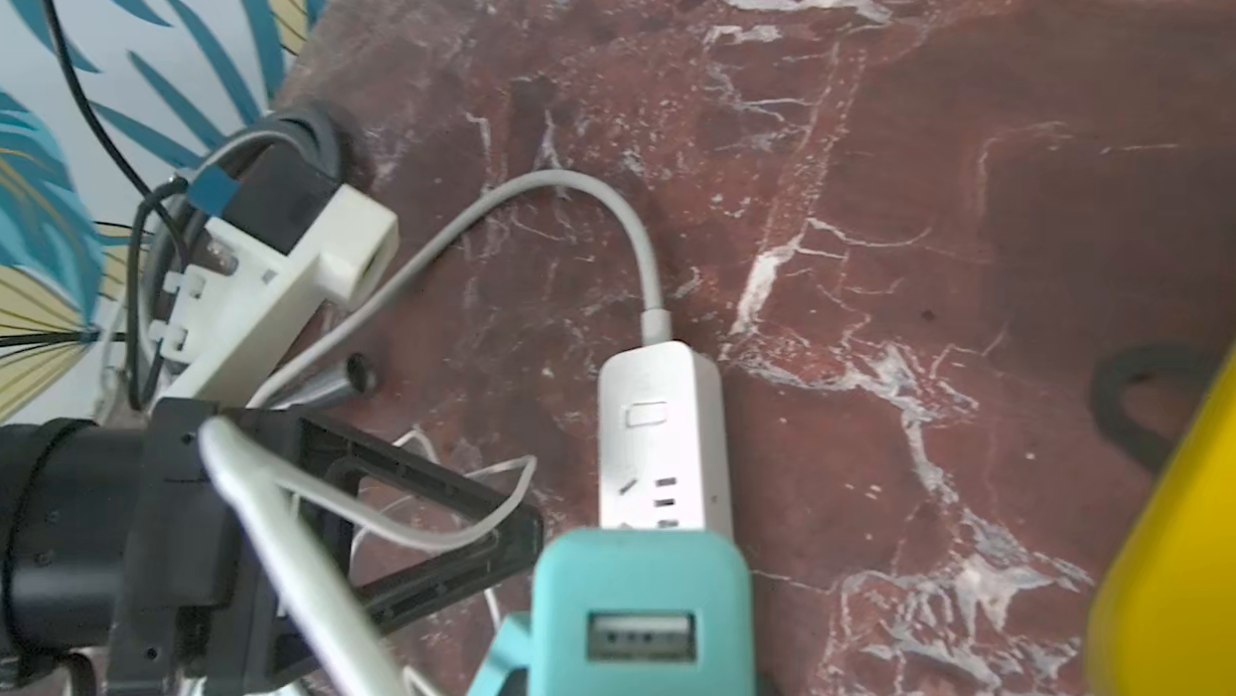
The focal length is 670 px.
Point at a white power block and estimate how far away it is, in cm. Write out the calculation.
Position in the image: (659, 385)
Edge pixels: (599, 440), (725, 439)
Size in pixels = √((725 − 599)² + (440 − 439)²) = 126 px
Physical size ≈ 4.6 cm
Distance = focal length × physical size / size in pixels = 670 × 4.6 / 126 = 24.5 cm
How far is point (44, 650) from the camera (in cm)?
17.8
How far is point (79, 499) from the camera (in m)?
0.175
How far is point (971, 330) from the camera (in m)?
0.220
